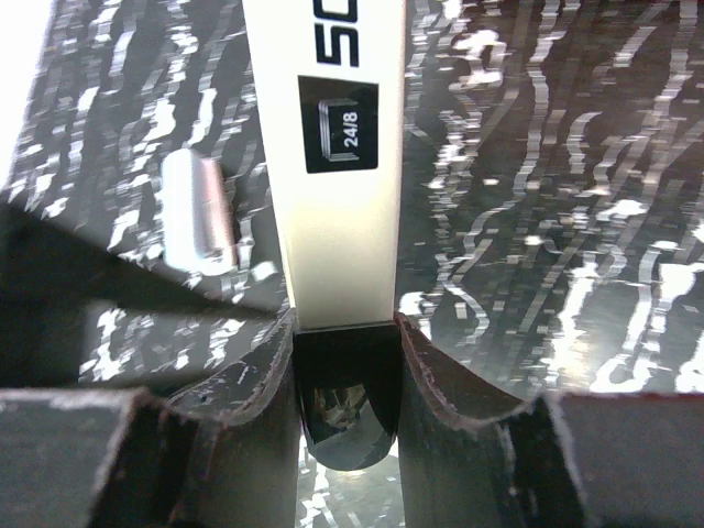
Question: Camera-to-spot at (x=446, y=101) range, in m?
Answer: ~0.310 m.

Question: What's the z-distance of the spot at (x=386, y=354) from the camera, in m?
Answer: ~0.115 m.

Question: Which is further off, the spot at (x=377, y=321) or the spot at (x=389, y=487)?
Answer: The spot at (x=389, y=487).

